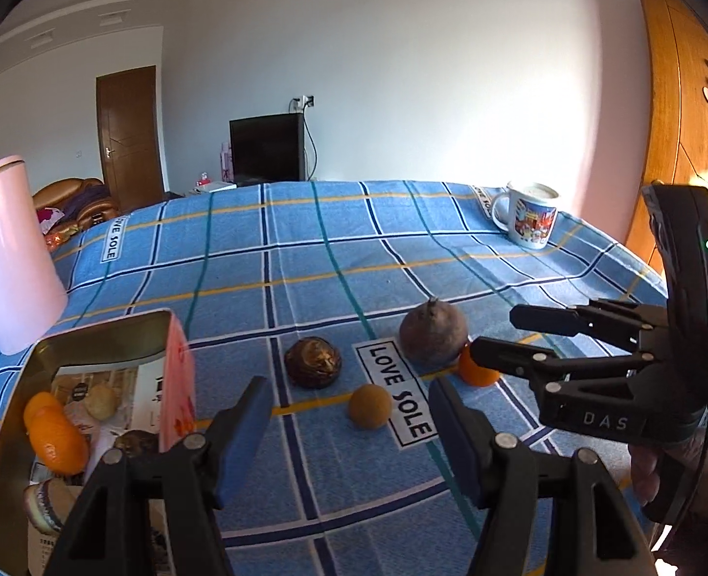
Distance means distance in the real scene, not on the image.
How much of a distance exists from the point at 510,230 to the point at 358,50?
1.35m

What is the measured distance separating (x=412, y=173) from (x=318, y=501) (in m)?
1.41

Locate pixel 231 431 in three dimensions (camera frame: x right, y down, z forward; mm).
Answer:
(-36, 42, 76)

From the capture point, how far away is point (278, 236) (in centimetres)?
37.5

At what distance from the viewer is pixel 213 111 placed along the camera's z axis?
218.0 centimetres

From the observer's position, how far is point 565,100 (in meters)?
0.74

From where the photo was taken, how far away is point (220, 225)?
0.37 m

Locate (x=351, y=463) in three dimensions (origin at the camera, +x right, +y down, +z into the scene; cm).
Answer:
(-0.1, 9.7, 14.6)

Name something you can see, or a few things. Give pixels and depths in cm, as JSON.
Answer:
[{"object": "dark brown glossy fruit", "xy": [313, 363], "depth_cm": 18.8}, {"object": "small tan fruit", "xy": [369, 405], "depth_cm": 16.0}, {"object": "pale round fruit", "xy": [102, 401], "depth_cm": 14.9}, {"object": "open pink tin", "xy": [178, 377], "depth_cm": 15.3}]

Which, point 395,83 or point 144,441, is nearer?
point 144,441

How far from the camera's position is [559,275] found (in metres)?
0.36

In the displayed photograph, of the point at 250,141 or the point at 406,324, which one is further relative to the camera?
the point at 250,141

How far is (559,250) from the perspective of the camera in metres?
0.42

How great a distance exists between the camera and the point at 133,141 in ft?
9.35

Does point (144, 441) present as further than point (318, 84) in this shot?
No

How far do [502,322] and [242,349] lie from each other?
0.761ft

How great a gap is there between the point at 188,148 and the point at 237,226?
3309mm

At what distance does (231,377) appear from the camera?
195mm
